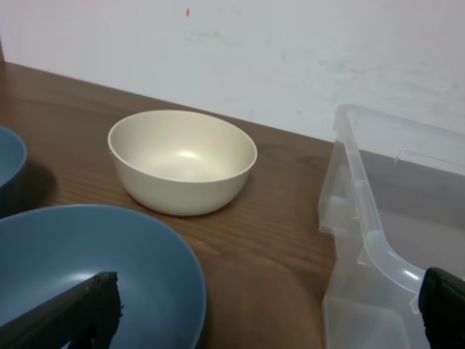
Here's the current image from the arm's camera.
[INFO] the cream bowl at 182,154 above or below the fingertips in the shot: Above
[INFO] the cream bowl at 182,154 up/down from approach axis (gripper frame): Down: 95 mm
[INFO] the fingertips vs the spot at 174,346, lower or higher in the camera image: Higher
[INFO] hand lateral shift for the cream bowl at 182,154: Left: 113 mm
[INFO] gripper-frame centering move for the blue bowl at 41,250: Left: 176 mm and down: 90 mm
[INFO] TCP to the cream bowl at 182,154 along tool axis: 334 mm
